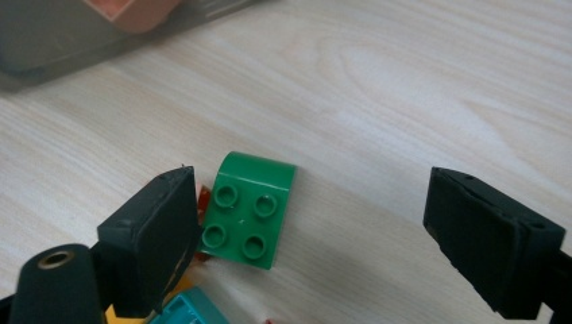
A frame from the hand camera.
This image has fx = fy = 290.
Can you estimate how wide the green brick actually is? Tell me briefly.
=> Around 1.2 in across.
Length of the green brick (longest side)? Tell me briefly.
=> I'd guess 1.7 in.
